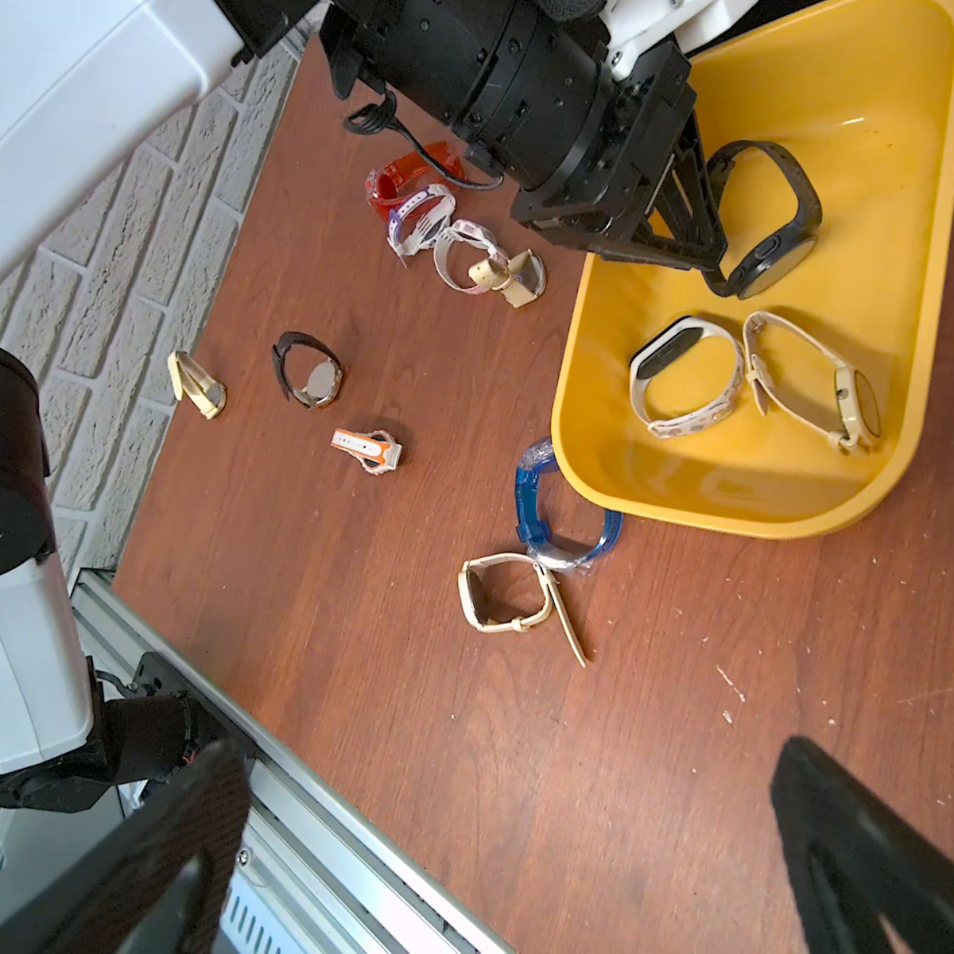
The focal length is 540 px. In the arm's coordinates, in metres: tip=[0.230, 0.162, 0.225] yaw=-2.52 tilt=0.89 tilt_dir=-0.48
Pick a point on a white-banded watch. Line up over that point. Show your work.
White-banded watch: pixel (684, 376)
Going straight down, the gripper lands at: (726, 696)
Offset right in the image ≈ -0.005 m
Offset up in the image ≈ 0.168 m
Image right, in the arm's axes = (cos(yaw), sin(yaw)) = (cos(-2.52), sin(-2.52)) = (-0.813, -0.582)
Image up, in the arm's axes = (-sin(yaw), cos(yaw)) = (0.582, -0.813)
Move = offset right * image right + offset up * image up = -0.005 * (-0.813, -0.582) + 0.168 * (0.582, -0.813) = (0.102, -0.134) m
New position = tip + move = (0.230, 0.162) + (0.102, -0.134) = (0.332, 0.028) m
Distance to move = sqrt(0.102^2 + (-0.134)^2) = 0.168 m
Lined up before the move (within 0.02 m)? 0.168 >= 0.02, so no
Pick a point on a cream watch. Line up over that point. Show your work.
Cream watch: pixel (816, 388)
Going straight down, the gripper lands at: (726, 696)
Offset right in the image ≈ 0.062 m
Offset up in the image ≈ 0.145 m
Image right, in the arm's axes = (cos(yaw), sin(yaw)) = (cos(-2.52), sin(-2.52)) = (-0.813, -0.582)
Image up, in the arm's axes = (-sin(yaw), cos(yaw)) = (0.582, -0.813)
Move = offset right * image right + offset up * image up = 0.062 * (-0.813, -0.582) + 0.145 * (0.582, -0.813) = (0.034, -0.154) m
New position = tip + move = (0.230, 0.162) + (0.034, -0.154) = (0.264, 0.008) m
Distance to move = sqrt(0.034^2 + (-0.154)^2) = 0.158 m
Lined up before the move (within 0.02 m)? 0.158 >= 0.02, so no
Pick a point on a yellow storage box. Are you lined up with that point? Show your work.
Yellow storage box: pixel (875, 207)
Going straight down, the gripper lands at: (726, 696)
Offset right in the image ≈ 0.104 m
Offset up in the image ≈ 0.234 m
Image right, in the arm's axes = (cos(yaw), sin(yaw)) = (cos(-2.52), sin(-2.52)) = (-0.813, -0.582)
Image up, in the arm's axes = (-sin(yaw), cos(yaw)) = (0.582, -0.813)
Move = offset right * image right + offset up * image up = 0.104 * (-0.813, -0.582) + 0.234 * (0.582, -0.813) = (0.052, -0.251) m
New position = tip + move = (0.230, 0.162) + (0.052, -0.251) = (0.282, -0.089) m
Distance to move = sqrt(0.052^2 + (-0.251)^2) = 0.256 m
Lined up (within 0.02 m)? 0.256 >= 0.02, so no
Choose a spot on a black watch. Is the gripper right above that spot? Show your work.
Black watch: pixel (766, 207)
Going straight down, the gripper lands at: (726, 696)
Offset right in the image ≈ 0.053 m
Offset up in the image ≈ 0.257 m
Image right, in the arm's axes = (cos(yaw), sin(yaw)) = (cos(-2.52), sin(-2.52)) = (-0.813, -0.582)
Image up, in the arm's axes = (-sin(yaw), cos(yaw)) = (0.582, -0.813)
Move = offset right * image right + offset up * image up = 0.053 * (-0.813, -0.582) + 0.257 * (0.582, -0.813) = (0.106, -0.240) m
New position = tip + move = (0.230, 0.162) + (0.106, -0.240) = (0.336, -0.078) m
Distance to move = sqrt(0.106^2 + (-0.240)^2) = 0.262 m
Lined up (within 0.02 m)? 0.262 >= 0.02, so no
